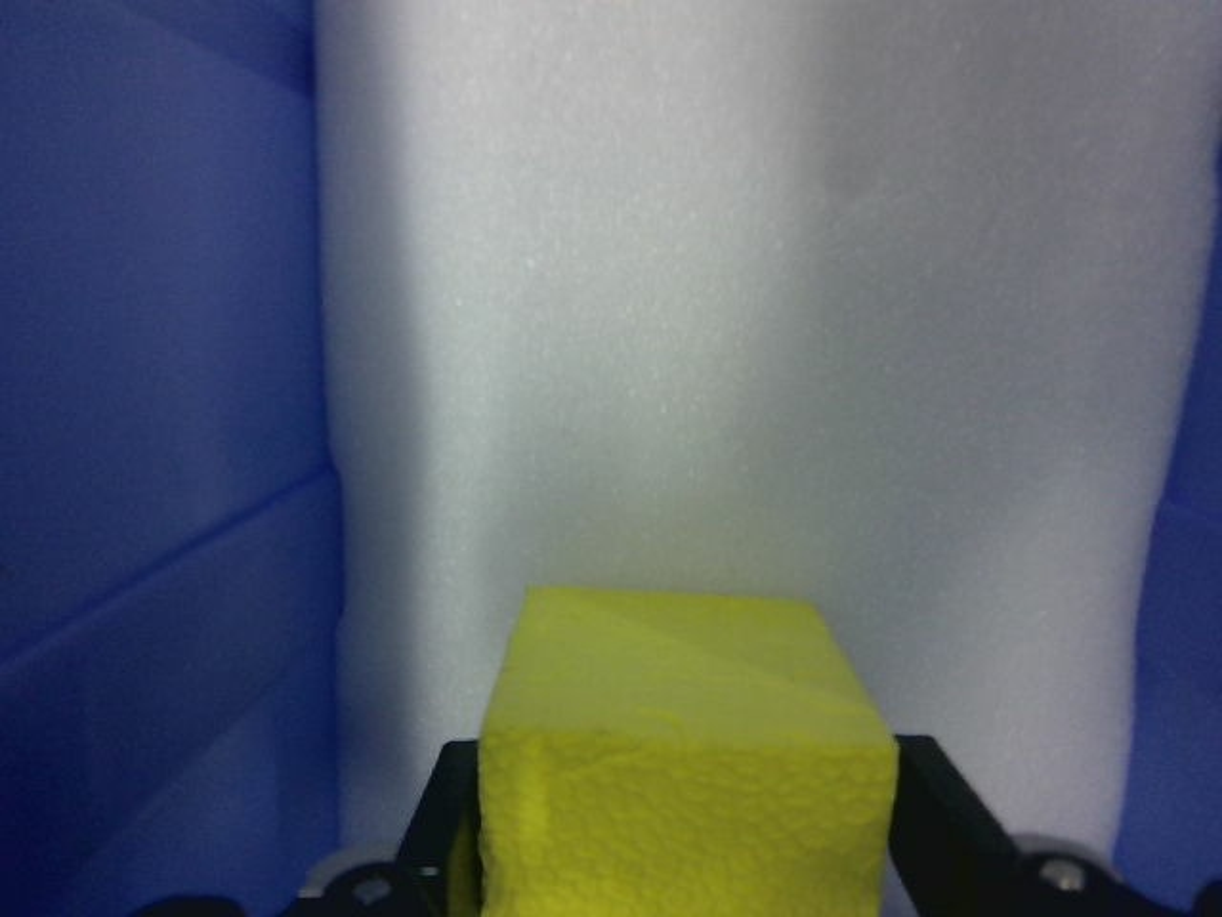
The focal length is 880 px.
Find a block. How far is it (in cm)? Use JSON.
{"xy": [686, 763], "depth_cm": 12.8}
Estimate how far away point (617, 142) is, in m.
0.168
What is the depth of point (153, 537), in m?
0.129
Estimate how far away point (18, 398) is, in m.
0.103
